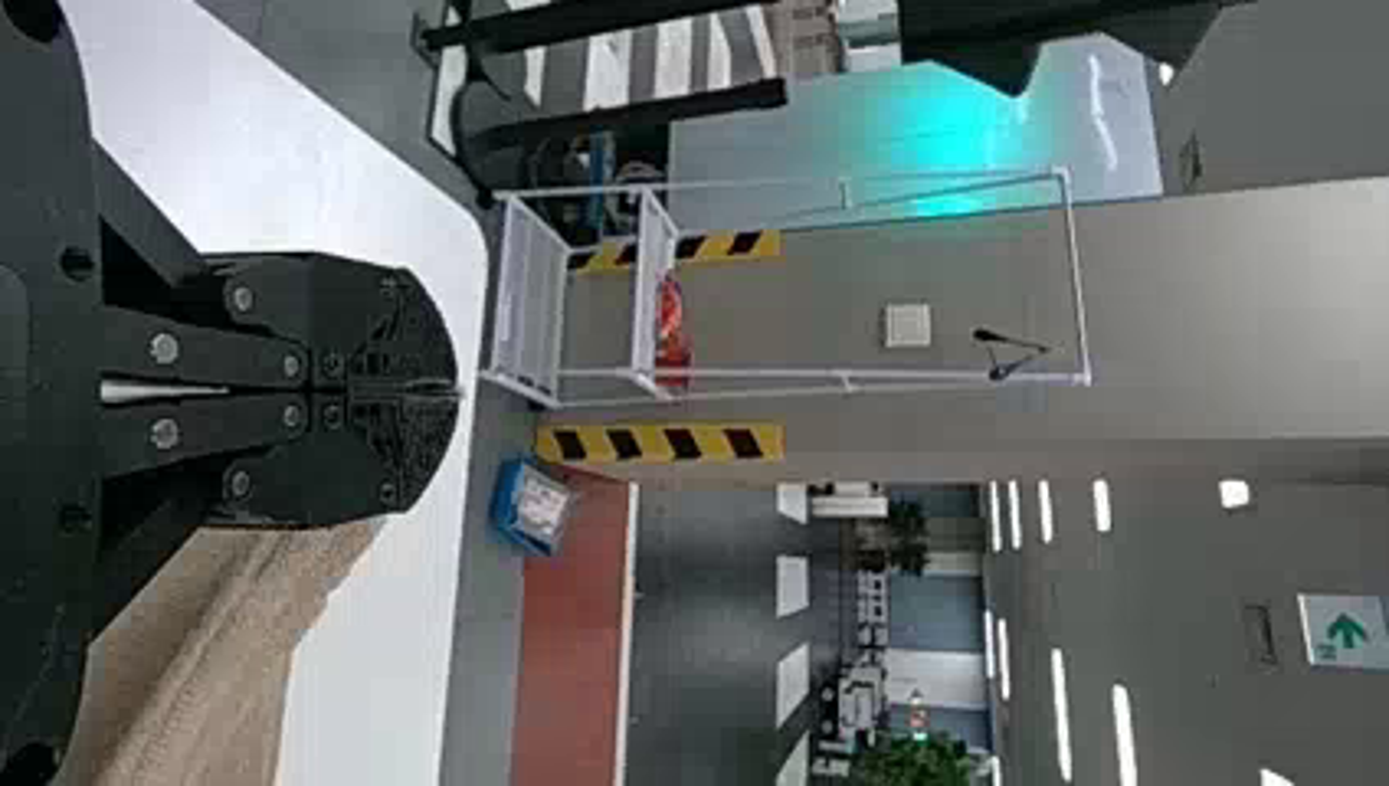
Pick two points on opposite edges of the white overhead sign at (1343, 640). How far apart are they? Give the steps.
True size ≈ 22.0 cm
Edges: (1343, 597), (1343, 666)
Apparent size = 666 − 597 = 69 px
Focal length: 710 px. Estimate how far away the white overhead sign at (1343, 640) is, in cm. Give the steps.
Depth = focal length × true size / apparent size = 710 × 22.0 / 69 = 226.4 cm
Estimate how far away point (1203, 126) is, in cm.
371.6
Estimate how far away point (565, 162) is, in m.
2.470
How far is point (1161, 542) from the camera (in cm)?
442.9
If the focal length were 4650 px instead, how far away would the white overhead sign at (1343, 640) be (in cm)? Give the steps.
Depth = focal length × true size / apparent size = 4650 × 22.0 / 69 = 1482.6 cm
